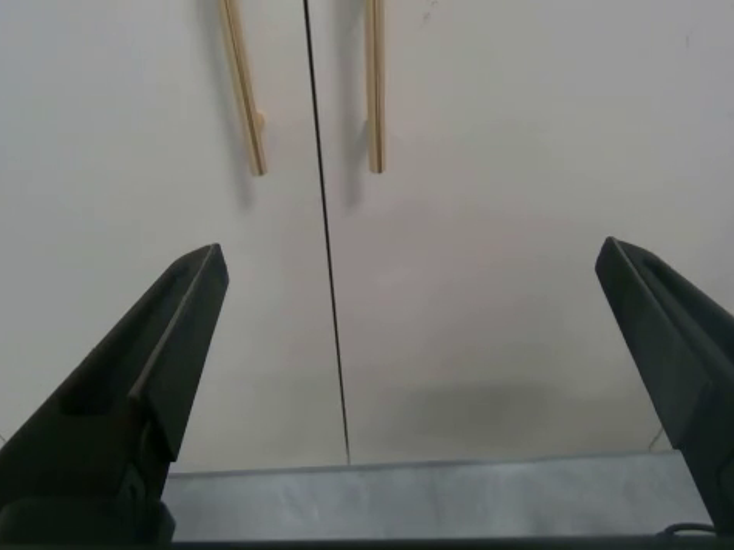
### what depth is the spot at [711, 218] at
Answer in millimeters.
399

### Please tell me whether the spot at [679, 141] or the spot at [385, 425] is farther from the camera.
spot at [385, 425]

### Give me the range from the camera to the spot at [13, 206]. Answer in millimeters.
359

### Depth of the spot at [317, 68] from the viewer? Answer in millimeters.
302

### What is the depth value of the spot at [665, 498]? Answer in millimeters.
744

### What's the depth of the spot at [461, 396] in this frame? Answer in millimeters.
570

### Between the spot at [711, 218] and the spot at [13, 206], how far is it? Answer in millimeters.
535

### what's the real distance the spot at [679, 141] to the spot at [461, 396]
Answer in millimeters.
342

